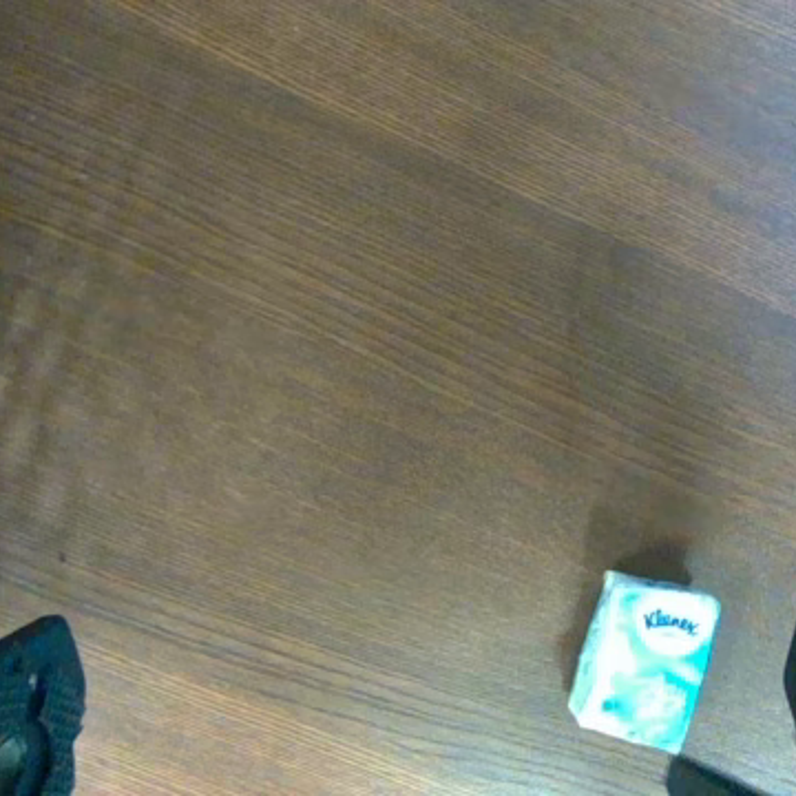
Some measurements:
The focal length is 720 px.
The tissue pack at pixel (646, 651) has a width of 5.6 centimetres.
